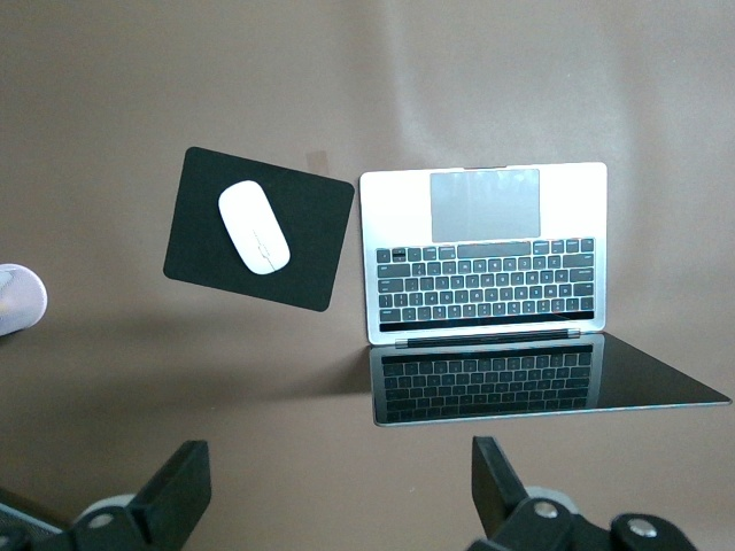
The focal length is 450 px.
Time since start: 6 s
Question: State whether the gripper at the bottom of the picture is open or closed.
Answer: It is open.

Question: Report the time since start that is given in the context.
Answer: The time since start is 6 s.

Question: Let me know the depth of the spot at x=157, y=405. Reply in plain English.
Answer: Maybe 56.1 cm.

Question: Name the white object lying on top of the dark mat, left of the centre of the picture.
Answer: It is a white computer mouse.

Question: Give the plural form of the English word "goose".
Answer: Geese

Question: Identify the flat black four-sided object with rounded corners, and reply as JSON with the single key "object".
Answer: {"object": "mouse pad"}

